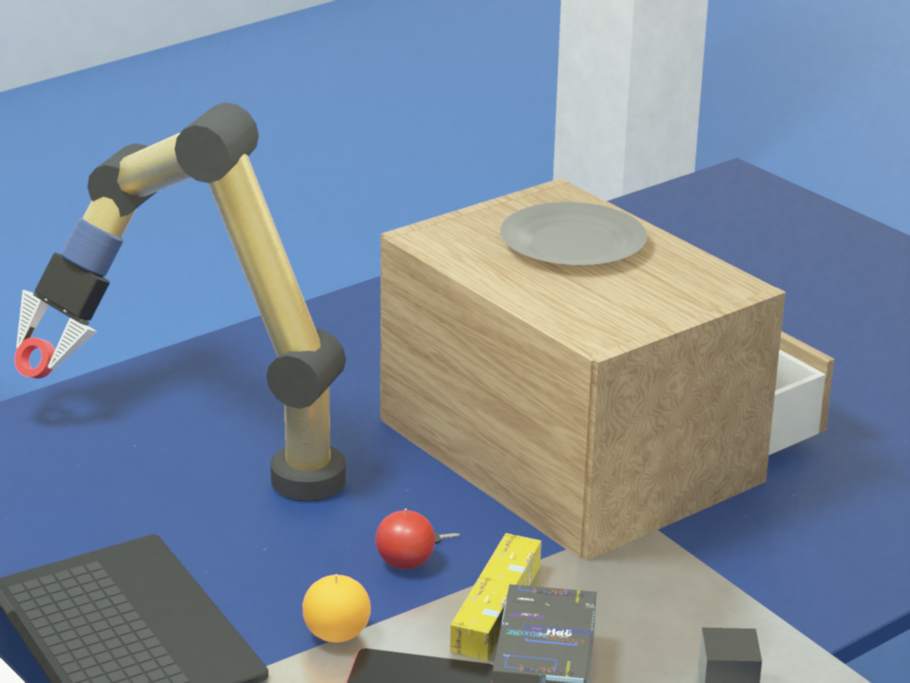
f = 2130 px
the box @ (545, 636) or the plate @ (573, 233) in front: box
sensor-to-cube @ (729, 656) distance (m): 2.29
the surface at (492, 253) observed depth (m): 2.67
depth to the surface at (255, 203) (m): 2.53
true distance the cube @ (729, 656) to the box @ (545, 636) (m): 0.20
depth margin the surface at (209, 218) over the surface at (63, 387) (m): 2.04
